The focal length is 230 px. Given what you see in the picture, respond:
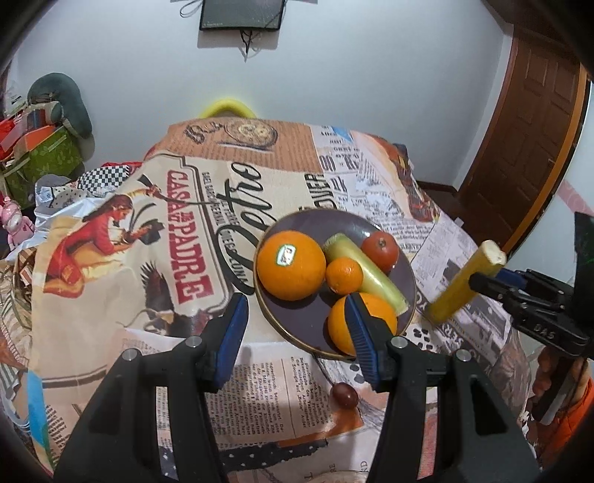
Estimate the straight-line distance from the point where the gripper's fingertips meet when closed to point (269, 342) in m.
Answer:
0.090

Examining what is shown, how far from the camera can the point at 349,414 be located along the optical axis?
0.501 feet

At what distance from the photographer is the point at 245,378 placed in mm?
165

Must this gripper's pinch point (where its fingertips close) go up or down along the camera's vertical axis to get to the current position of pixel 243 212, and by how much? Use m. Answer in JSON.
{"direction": "up", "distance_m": 0.073}

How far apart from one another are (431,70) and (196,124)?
1.540 m

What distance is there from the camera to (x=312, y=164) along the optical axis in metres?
0.463

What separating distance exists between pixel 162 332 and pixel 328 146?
1.633ft

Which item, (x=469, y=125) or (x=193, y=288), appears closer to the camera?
(x=193, y=288)

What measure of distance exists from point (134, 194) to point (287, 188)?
0.827ft

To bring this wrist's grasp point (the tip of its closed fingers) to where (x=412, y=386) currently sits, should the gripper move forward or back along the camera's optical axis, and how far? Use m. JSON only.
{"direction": "back", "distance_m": 0.078}

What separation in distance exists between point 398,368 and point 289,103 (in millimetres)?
1322

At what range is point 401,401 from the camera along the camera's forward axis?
0.048 metres

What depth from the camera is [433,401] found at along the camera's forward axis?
16.0 centimetres

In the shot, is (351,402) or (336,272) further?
(336,272)

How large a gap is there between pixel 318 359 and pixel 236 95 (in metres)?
1.247

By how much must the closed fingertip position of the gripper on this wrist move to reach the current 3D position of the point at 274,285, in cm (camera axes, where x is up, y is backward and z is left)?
(-0.5, -6.6, 2.0)

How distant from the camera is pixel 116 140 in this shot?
36.69 inches

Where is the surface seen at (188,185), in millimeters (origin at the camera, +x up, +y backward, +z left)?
(86, -331, 176)

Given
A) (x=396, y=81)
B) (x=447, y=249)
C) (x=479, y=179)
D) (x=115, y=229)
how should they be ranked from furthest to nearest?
(x=479, y=179), (x=396, y=81), (x=447, y=249), (x=115, y=229)

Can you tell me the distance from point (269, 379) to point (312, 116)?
1.333 meters

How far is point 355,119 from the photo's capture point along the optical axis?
49.48 inches

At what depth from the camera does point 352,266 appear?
0.209 m

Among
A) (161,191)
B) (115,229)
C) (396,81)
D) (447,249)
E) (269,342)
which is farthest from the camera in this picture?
(396,81)

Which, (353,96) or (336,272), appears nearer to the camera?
(336,272)

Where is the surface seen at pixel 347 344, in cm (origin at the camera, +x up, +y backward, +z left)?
(-8.7, -17.1, -4.1)

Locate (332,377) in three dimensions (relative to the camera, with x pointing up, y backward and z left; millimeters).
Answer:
(-125, -178, -31)

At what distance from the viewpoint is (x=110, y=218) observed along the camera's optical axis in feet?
0.715
